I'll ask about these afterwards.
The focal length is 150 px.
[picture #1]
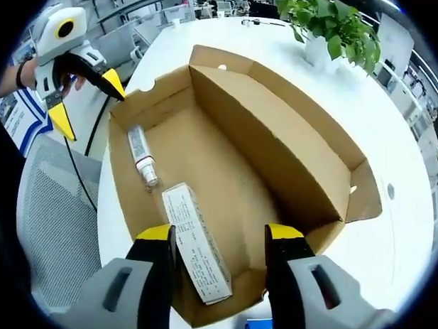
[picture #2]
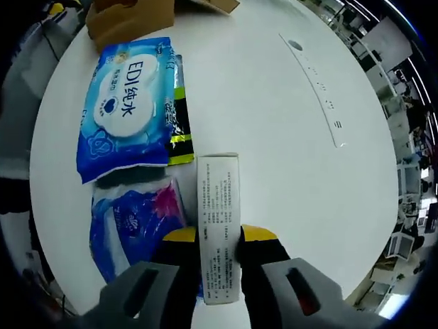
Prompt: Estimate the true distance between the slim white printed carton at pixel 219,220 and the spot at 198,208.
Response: 1.5 centimetres

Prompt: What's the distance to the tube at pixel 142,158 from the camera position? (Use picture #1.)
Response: 19.9 centimetres

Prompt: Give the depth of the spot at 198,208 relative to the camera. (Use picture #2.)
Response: 9.2 centimetres

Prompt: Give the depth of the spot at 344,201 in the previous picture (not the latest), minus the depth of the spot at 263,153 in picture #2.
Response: -6.7 centimetres

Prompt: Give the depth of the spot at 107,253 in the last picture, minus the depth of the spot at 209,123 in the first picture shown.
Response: -17.9 centimetres

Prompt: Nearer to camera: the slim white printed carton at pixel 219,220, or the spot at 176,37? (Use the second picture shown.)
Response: the slim white printed carton at pixel 219,220

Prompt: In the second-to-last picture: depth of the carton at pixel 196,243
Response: 11.1 centimetres

